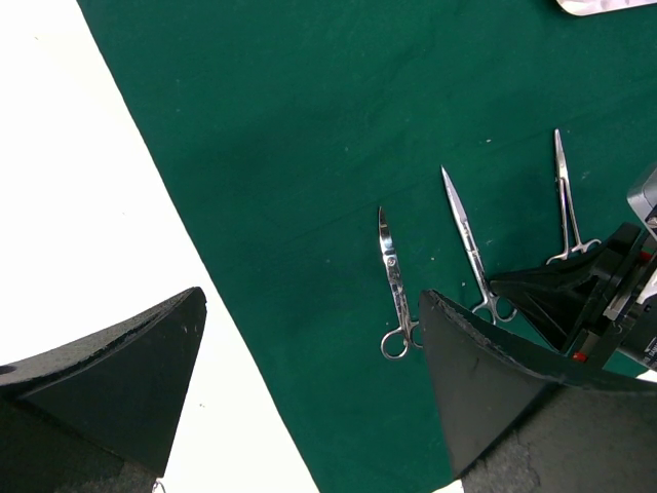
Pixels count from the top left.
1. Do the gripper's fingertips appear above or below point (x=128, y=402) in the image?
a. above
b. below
a
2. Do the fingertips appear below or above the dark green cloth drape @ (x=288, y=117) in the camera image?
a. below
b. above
a
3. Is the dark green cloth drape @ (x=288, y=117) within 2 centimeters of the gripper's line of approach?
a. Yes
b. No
b
